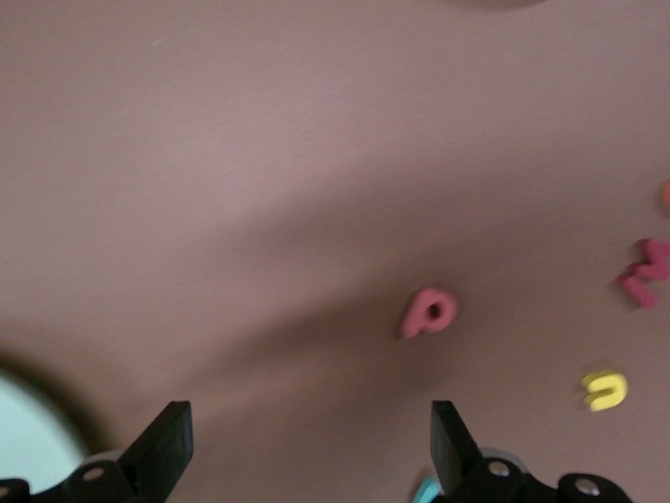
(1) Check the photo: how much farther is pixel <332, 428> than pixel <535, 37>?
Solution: 37 millimetres
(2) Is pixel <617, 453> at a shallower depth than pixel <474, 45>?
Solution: No
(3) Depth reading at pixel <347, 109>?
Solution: 233 millimetres
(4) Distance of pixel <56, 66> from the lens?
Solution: 219 millimetres
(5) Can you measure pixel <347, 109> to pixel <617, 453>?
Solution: 302 millimetres
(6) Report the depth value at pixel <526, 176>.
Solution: 247 millimetres
